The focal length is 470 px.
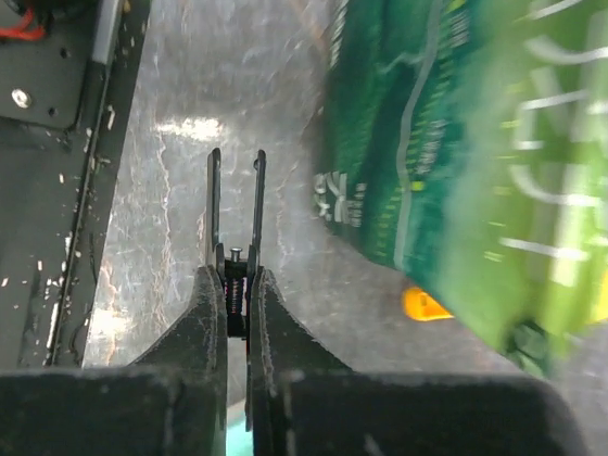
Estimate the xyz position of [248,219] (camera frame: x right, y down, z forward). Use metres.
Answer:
(-0.042, -0.006, 0.341)

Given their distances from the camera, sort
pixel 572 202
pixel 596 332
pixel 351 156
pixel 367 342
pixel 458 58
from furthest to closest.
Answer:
pixel 596 332
pixel 367 342
pixel 351 156
pixel 458 58
pixel 572 202

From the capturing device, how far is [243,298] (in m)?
0.120

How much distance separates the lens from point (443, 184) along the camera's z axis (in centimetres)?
22.1

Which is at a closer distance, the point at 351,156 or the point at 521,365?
the point at 521,365

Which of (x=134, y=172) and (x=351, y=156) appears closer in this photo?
(x=351, y=156)

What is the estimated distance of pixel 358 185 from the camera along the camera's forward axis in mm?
265

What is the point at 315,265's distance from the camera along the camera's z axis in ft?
1.169

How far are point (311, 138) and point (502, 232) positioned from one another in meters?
0.185

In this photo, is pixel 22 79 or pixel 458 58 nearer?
pixel 458 58

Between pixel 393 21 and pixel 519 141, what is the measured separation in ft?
0.351

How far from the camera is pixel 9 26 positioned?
0.282 metres

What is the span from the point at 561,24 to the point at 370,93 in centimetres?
10.7

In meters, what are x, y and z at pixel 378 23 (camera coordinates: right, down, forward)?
(0.041, -0.115, 0.267)

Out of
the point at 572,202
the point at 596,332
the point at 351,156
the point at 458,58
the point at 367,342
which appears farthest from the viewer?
the point at 596,332

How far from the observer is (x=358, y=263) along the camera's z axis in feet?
1.199

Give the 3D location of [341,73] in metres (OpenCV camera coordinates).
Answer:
(0.023, -0.097, 0.296)

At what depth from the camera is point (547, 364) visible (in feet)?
0.583

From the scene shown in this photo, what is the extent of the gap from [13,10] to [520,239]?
320mm

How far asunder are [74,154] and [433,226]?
0.776 feet

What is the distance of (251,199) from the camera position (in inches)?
13.42

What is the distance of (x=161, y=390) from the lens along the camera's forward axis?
0.034 m

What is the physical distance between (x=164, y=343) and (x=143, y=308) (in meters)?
0.254
